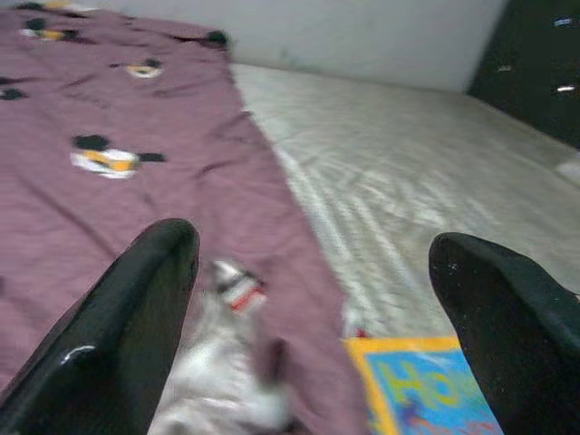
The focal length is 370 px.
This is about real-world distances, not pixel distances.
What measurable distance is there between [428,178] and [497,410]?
764 mm

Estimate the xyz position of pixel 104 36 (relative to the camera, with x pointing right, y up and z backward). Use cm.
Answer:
(-51.9, 50.0, -101.8)

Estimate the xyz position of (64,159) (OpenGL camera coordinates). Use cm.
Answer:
(-32.7, 8.3, -52.9)

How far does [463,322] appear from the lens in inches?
3.41

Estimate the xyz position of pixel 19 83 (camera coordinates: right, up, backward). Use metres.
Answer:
(-0.535, 0.262, -0.723)

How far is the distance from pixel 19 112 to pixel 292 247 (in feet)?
1.779

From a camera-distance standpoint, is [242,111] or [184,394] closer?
[184,394]

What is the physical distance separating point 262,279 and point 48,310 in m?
0.190

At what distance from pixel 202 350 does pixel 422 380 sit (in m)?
0.208

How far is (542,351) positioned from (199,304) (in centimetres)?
26.2

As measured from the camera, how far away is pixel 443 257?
96 millimetres

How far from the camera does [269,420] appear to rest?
253 mm

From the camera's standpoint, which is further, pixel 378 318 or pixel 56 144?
pixel 56 144

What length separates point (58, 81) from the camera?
76.5 cm

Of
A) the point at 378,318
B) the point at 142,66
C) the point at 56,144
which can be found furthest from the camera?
the point at 142,66

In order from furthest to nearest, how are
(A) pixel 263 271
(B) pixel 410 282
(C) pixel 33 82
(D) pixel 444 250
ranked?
1. (C) pixel 33 82
2. (B) pixel 410 282
3. (A) pixel 263 271
4. (D) pixel 444 250

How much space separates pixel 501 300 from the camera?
71mm

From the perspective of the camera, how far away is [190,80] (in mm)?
914

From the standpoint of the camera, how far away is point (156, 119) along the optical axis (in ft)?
2.319

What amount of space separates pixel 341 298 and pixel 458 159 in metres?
0.690

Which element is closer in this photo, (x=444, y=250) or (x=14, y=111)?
(x=444, y=250)

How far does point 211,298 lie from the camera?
298 mm

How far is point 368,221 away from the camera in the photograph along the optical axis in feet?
1.947
